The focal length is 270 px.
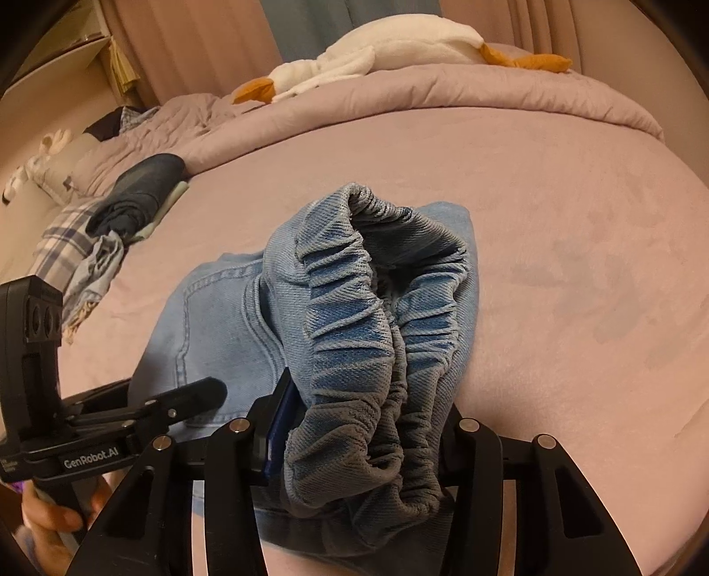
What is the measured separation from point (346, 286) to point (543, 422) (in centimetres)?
11.1

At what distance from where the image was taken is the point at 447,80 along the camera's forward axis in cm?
32.6

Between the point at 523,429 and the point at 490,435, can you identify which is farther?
the point at 523,429

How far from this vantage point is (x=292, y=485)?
68 millimetres

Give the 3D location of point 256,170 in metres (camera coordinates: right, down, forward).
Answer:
(-0.151, -0.206, 0.373)

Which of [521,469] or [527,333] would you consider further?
[527,333]

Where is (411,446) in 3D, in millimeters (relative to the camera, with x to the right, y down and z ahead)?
(19, 46, 78)

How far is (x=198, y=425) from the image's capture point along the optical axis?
0.130 metres

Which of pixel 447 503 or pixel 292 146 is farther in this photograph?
pixel 292 146

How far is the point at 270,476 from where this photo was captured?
63 millimetres

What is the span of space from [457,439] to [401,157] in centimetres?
28.1

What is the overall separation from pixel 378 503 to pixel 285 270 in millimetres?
83

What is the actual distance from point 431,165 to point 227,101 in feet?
3.561

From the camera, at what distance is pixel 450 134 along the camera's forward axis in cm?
27.9

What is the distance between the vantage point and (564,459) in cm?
5.2

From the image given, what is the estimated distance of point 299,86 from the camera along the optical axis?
1.464 ft

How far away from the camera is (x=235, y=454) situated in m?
0.062

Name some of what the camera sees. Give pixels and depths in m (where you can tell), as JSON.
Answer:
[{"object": "gathered elastic waistband", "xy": [377, 319], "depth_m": 0.080}, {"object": "white plush goose", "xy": [399, 44]}, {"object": "plaid cloth", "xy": [71, 239]}, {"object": "rolled duvet", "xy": [443, 93], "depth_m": 0.337}]
